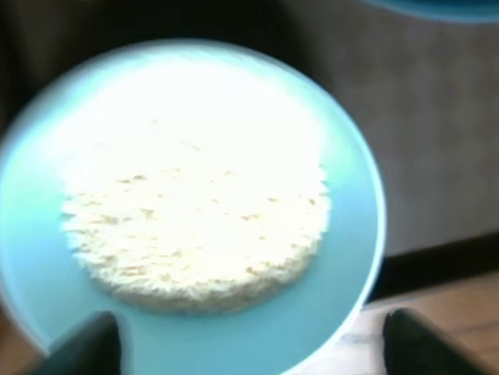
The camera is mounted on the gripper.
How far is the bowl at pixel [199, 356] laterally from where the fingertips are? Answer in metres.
left by 0.019
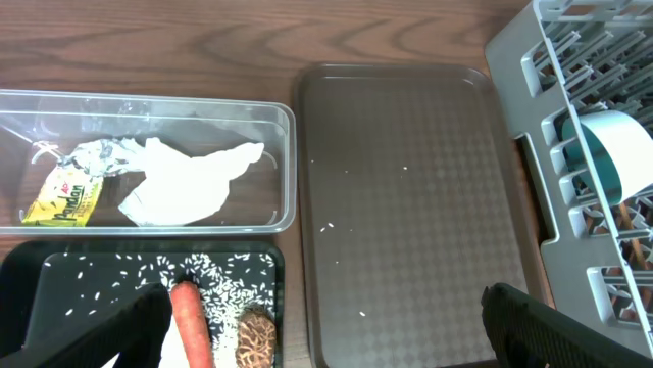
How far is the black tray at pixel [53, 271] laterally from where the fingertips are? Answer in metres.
left by 0.296
